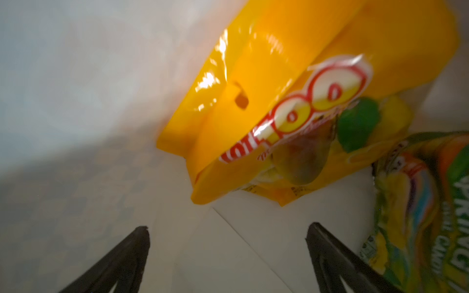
### In the picture, would the green packet seen at <418, 203> be moved right or left to get to the yellow packet seen at <279, 114>? Return JSON.
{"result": "left"}

### The yellow packet seen at <279, 114> stays where it is. Does the green packet seen at <418, 203> need to move up or down in the image to get there? Return JSON.
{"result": "up"}

